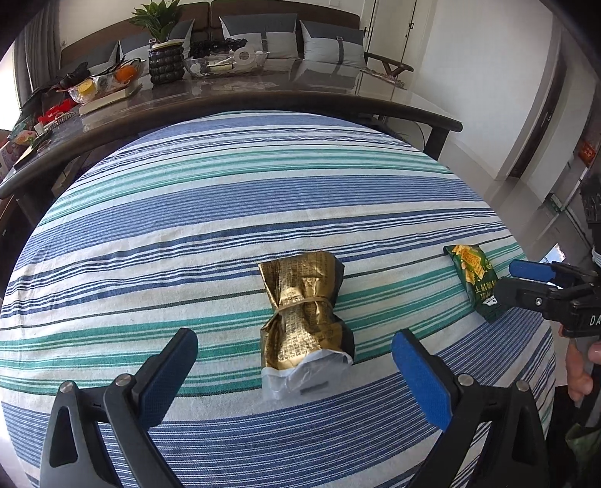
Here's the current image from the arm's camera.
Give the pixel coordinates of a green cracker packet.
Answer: (475, 279)
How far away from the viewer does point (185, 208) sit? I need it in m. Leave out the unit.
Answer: 0.192
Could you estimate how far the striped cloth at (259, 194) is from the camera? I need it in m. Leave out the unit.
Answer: 0.215
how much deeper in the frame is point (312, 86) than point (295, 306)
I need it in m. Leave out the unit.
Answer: 0.318
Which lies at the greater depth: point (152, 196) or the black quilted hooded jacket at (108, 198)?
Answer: Can't see any black quilted hooded jacket.
